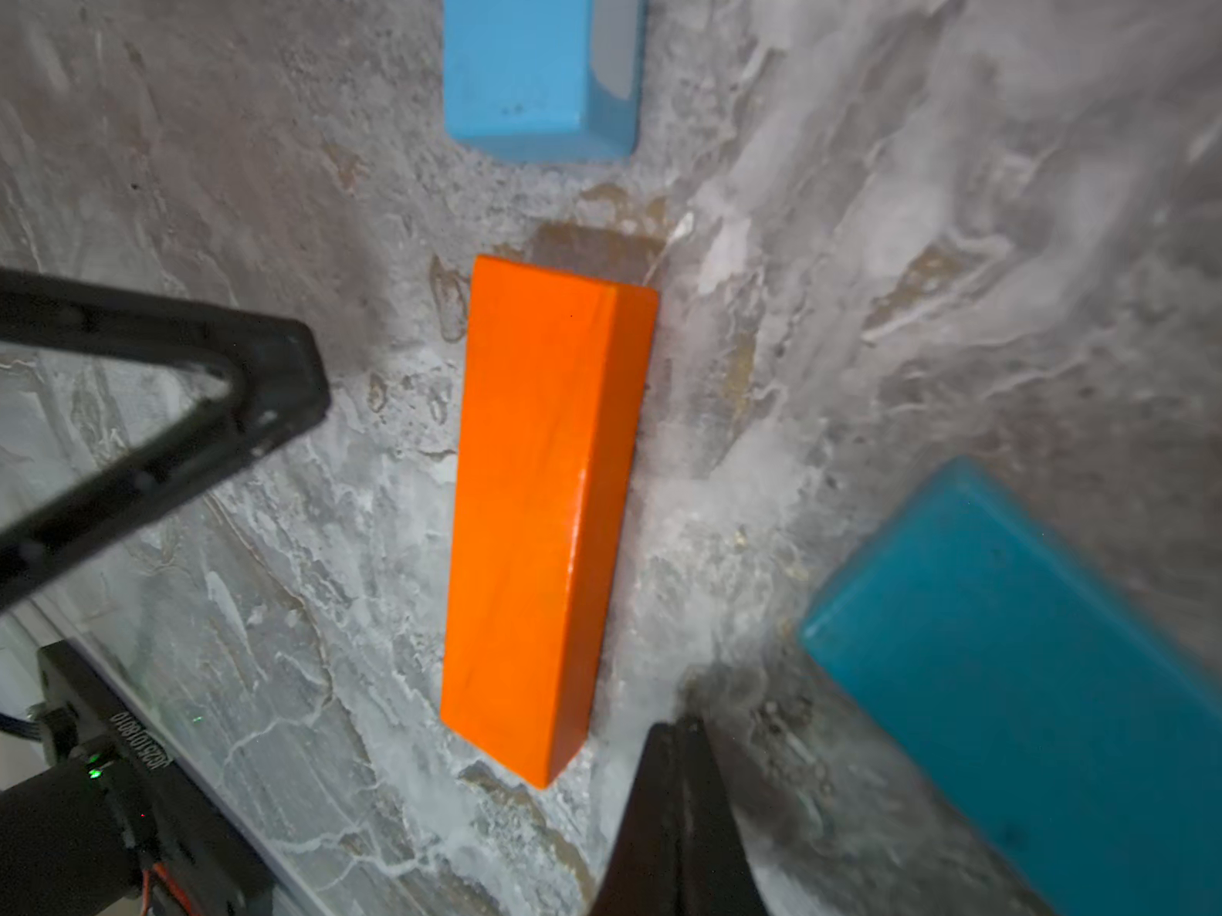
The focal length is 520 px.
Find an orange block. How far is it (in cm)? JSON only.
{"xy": [557, 329], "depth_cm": 7.9}
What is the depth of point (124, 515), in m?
0.09
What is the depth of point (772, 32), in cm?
7.2
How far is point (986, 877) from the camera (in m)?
0.08
